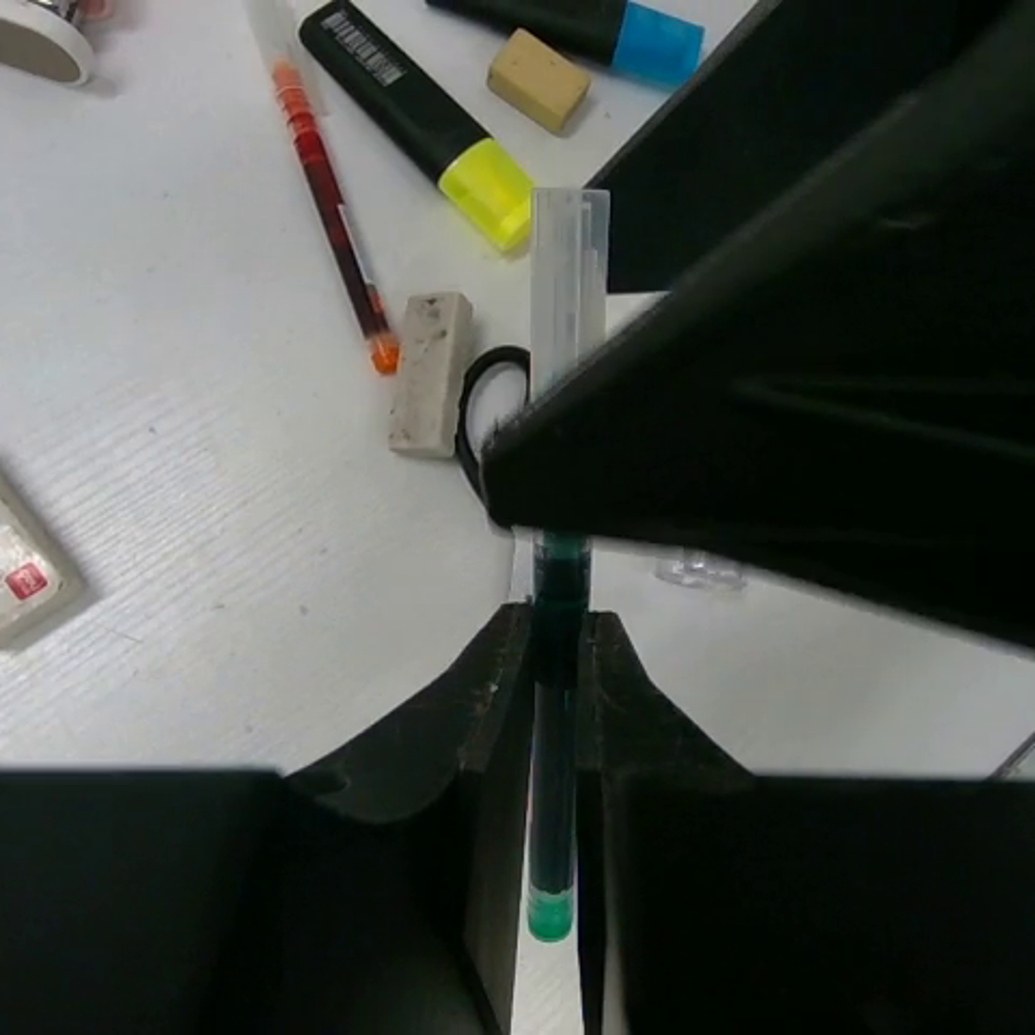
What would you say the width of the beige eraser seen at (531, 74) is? 3.4 centimeters, roughly.
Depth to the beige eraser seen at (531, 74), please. Estimated at 30.3 centimeters.
